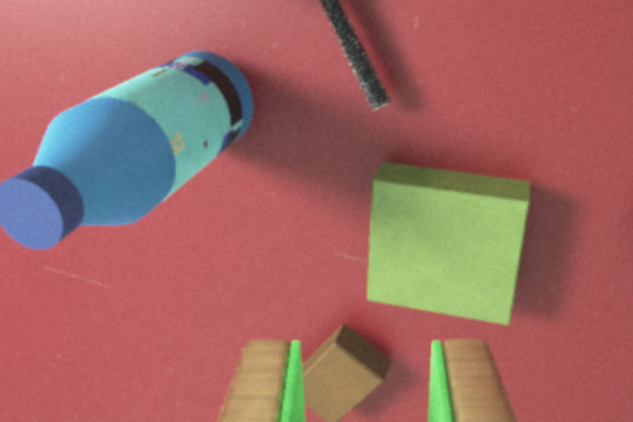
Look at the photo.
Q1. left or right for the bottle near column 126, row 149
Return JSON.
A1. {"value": "left"}

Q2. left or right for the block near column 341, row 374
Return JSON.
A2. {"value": "left"}

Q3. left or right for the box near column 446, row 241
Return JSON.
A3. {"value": "right"}

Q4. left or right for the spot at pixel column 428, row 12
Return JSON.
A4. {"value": "right"}

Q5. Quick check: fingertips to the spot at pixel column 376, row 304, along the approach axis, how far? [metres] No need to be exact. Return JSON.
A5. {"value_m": 0.24}

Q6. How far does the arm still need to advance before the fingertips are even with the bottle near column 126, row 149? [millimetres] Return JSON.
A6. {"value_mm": 158}

